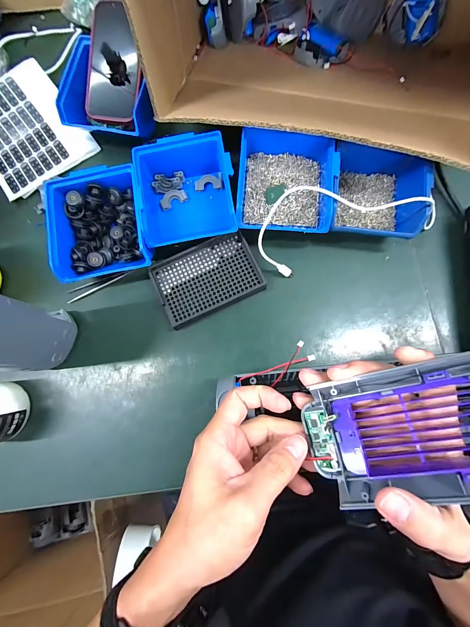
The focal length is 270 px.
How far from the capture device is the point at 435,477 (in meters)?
0.18

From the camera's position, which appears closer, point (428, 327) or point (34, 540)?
point (428, 327)

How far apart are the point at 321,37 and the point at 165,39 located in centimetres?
23.2

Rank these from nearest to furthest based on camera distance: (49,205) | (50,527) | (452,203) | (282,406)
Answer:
(282,406) < (49,205) < (452,203) < (50,527)

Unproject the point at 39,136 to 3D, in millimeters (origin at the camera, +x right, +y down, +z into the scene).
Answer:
(-312, -283, 439)

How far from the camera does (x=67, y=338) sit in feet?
1.18

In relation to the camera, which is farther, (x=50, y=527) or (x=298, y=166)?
(x=50, y=527)

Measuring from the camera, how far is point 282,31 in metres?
0.40

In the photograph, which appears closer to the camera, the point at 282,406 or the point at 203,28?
the point at 282,406

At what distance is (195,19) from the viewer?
39.5cm

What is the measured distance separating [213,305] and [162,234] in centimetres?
13.3

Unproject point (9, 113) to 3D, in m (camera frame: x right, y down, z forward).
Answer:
(-0.361, -0.320, 0.440)

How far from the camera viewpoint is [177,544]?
18.5 cm

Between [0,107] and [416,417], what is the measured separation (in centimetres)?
69.4

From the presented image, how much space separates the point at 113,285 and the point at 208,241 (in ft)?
0.49

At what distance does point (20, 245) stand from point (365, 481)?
530 mm

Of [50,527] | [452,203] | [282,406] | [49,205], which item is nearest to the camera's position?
[282,406]

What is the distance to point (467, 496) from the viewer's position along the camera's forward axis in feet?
0.55

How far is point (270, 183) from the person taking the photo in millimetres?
379

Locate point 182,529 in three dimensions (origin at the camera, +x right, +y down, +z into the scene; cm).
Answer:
(-3.6, 14.7, 18.7)

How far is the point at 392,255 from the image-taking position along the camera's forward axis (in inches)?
14.66

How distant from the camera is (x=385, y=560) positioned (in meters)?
0.31

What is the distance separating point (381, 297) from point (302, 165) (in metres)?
0.21
